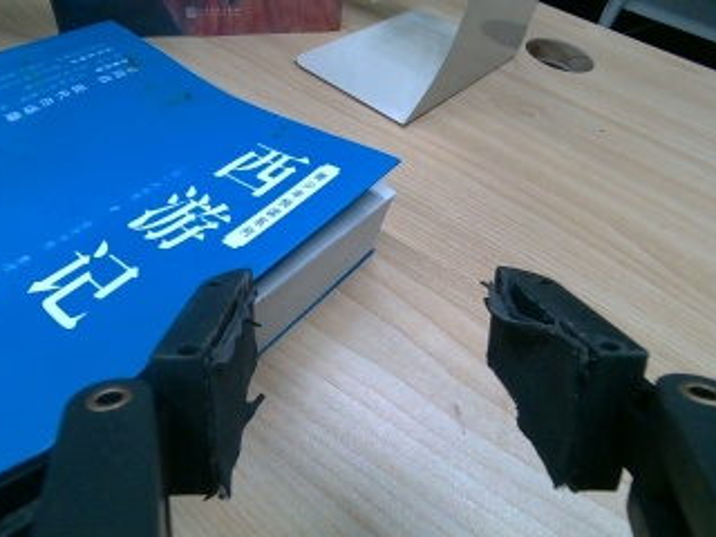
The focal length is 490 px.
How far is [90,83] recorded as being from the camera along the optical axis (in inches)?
7.38

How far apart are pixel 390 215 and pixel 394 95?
0.099 meters

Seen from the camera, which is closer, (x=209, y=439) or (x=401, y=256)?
(x=209, y=439)

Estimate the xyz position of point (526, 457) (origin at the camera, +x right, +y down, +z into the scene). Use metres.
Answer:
(0.053, 0.059, 0.154)

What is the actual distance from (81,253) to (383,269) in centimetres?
10.7

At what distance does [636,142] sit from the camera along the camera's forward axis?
11.41 inches

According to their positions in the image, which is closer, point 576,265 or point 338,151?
point 338,151

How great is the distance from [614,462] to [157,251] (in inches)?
4.61

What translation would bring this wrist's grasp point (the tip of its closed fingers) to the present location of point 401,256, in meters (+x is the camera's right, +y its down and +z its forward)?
(0.015, -0.012, 0.088)

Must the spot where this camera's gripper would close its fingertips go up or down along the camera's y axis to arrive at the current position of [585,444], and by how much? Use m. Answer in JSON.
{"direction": "down", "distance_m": 0.019}

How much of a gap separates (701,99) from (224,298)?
384 mm

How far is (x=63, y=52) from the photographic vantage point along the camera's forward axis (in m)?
0.197

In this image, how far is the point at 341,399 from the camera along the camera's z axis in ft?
0.511

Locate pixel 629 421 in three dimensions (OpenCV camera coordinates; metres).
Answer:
(0.039, 0.022, 0.071)

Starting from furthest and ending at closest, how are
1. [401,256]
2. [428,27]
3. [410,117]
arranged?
[428,27] → [410,117] → [401,256]

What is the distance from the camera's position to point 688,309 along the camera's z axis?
20.8cm

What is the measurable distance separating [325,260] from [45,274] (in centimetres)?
8.1

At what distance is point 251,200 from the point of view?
15.1 cm

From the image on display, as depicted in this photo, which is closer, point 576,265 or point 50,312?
point 50,312

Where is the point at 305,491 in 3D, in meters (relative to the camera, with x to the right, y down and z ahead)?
(-0.015, 0.063, 0.136)

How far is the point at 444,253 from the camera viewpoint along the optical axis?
205 millimetres

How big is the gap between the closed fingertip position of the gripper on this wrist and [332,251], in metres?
0.049

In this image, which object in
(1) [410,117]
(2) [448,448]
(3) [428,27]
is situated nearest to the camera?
(2) [448,448]

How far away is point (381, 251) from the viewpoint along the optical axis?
0.655ft

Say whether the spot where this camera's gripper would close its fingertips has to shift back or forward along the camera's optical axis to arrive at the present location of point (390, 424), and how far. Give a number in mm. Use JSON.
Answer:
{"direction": "forward", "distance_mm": 41}

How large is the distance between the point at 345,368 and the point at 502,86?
8.97 inches

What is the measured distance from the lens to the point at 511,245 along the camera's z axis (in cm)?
21.5
